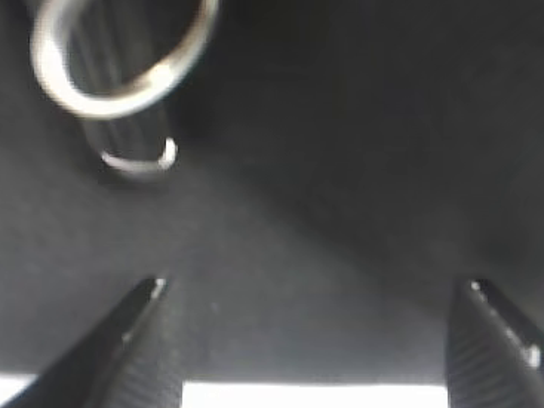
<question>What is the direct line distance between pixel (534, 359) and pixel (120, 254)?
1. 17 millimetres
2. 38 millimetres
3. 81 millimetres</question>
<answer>3. 81 millimetres</answer>
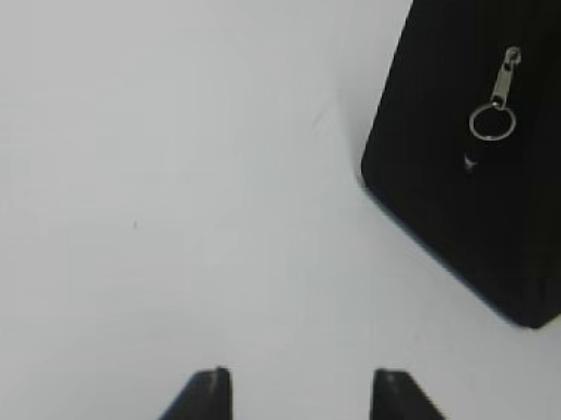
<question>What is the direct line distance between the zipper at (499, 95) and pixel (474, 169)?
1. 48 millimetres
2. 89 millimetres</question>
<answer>1. 48 millimetres</answer>
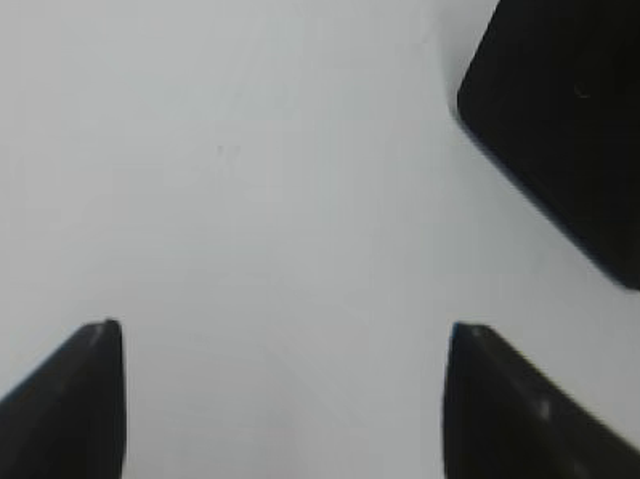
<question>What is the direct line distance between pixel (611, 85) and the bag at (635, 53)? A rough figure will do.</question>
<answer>22 millimetres</answer>
